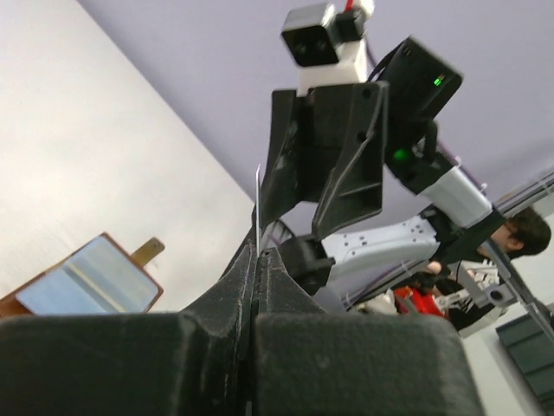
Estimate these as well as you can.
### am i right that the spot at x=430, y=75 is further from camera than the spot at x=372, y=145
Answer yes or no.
Yes.

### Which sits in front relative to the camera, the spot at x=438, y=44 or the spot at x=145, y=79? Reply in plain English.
Of the spot at x=438, y=44 and the spot at x=145, y=79, the lower depth value goes to the spot at x=438, y=44.

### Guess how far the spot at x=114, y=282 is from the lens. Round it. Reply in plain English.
Seen from the camera, the spot at x=114, y=282 lies at a depth of 37 centimetres.

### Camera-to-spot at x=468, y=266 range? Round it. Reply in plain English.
The depth of the spot at x=468, y=266 is 83 centimetres.

